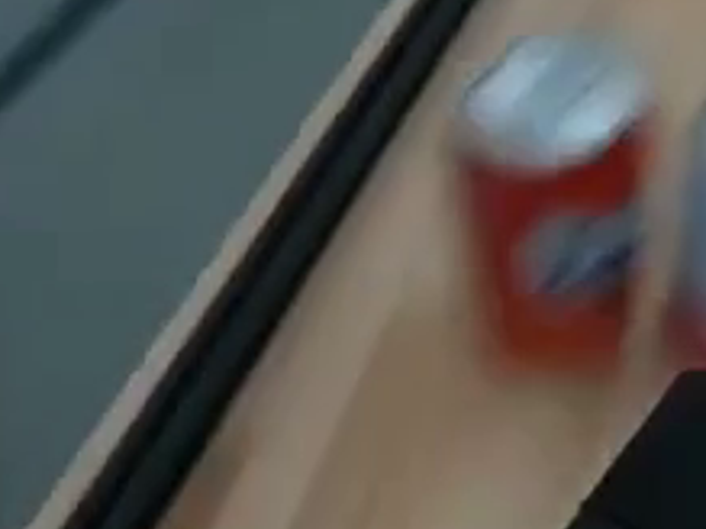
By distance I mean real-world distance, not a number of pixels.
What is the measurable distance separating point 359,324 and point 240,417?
0.181ft

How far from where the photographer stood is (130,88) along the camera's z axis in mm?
1782

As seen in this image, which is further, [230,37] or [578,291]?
[230,37]

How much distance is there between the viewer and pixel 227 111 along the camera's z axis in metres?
1.723

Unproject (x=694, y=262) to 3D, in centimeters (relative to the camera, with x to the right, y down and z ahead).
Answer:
(11.1, 0.0, 32.7)

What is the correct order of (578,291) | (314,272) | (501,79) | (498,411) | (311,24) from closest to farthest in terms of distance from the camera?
(501,79)
(578,291)
(498,411)
(314,272)
(311,24)

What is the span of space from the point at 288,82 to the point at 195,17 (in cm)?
23.8

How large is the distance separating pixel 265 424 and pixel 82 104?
4.806 feet

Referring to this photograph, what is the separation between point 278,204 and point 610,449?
0.168 metres

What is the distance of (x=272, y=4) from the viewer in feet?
6.095

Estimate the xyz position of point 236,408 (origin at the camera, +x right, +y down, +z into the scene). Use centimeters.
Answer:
(-3.9, 5.2, 40.1)

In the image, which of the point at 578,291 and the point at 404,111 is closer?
the point at 578,291

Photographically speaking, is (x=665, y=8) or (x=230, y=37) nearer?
(x=665, y=8)

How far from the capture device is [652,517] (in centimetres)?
6.9

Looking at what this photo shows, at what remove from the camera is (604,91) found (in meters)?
0.301

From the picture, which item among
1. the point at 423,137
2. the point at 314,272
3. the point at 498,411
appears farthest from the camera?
the point at 423,137

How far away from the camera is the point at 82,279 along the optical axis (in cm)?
157.0

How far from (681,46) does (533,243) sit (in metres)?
0.214

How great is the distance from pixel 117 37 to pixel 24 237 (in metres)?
0.415

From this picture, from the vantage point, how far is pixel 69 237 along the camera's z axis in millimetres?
1617

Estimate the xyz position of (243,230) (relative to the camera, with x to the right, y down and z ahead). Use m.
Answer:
(-0.040, -0.014, 0.438)

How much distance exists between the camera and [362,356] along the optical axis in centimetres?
40.5

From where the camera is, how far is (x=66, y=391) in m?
1.466
